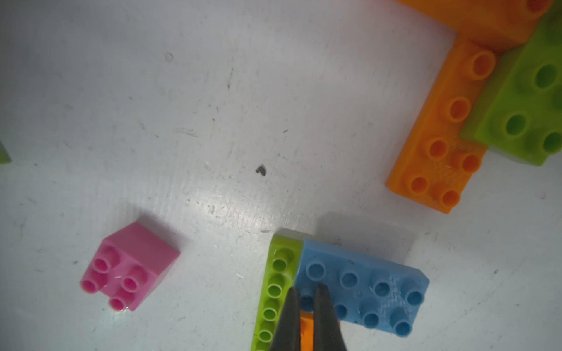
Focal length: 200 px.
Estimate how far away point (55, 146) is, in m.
0.102
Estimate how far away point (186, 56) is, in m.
0.089
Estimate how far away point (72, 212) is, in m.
0.112
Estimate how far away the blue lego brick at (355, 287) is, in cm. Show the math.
Actual span ≈ 5.9 cm
Edges: (297, 272), (420, 305)
Span in pixels = √((420 - 297)² + (305 - 272)²) = 127 px
Depth = focal length × actual span / span in pixels = 200 × 5.9 / 127 = 9.3 cm
